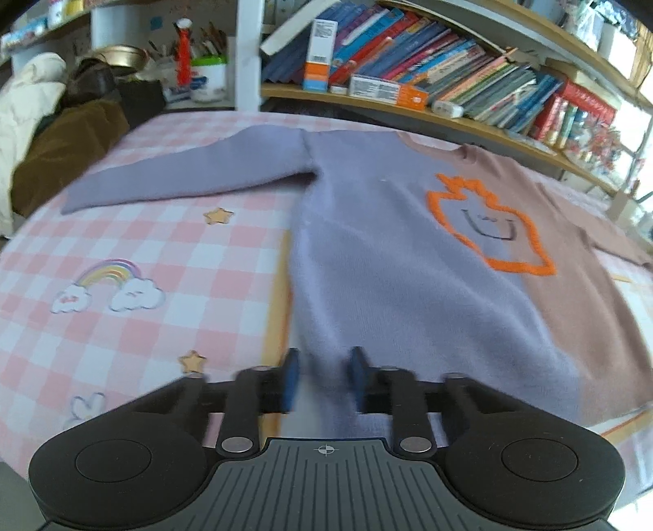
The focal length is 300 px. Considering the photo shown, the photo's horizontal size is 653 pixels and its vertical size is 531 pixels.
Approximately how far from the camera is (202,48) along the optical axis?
1.654 ft

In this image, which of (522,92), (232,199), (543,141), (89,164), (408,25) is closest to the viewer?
(232,199)

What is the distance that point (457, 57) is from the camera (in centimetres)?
44.9

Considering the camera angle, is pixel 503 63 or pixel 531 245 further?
pixel 503 63

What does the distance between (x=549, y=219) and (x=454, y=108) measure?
0.949 feet

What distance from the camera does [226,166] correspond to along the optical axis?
305 mm

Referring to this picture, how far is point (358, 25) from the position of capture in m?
0.426

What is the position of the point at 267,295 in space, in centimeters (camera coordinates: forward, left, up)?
(20.2, 4.0, -0.9)

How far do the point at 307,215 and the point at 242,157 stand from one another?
0.135 metres

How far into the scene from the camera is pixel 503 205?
1.087 feet

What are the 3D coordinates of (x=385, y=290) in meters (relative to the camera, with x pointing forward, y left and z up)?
(0.200, -0.038, -0.006)

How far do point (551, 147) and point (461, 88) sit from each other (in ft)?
1.044

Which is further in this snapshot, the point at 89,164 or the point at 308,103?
the point at 308,103

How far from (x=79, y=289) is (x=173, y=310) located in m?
0.093

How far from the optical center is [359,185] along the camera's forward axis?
298mm

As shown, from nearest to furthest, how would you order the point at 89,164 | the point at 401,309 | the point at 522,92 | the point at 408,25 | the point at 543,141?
the point at 401,309 → the point at 89,164 → the point at 408,25 → the point at 522,92 → the point at 543,141

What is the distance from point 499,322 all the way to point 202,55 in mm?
754

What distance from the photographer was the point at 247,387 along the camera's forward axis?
8.4 centimetres

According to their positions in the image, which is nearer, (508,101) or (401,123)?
(508,101)

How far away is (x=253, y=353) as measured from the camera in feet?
0.560

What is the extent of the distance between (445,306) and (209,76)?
0.605 meters

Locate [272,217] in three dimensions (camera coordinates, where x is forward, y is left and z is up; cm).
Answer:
(26.2, 4.8, 5.6)

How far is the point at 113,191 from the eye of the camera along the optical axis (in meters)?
0.266
